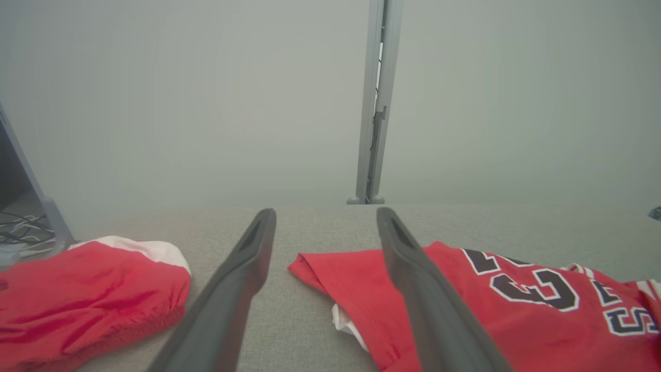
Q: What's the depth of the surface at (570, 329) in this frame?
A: 19.4 cm
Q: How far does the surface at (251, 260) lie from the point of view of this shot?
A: 7.8 cm
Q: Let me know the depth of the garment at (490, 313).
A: 20.7 cm
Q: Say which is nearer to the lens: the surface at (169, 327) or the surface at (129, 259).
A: the surface at (169, 327)
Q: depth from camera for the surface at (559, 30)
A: 57.5 cm
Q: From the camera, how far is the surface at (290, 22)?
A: 56.3 cm
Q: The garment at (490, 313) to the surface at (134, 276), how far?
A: 36.3 cm
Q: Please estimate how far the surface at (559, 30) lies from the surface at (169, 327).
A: 94.5 cm
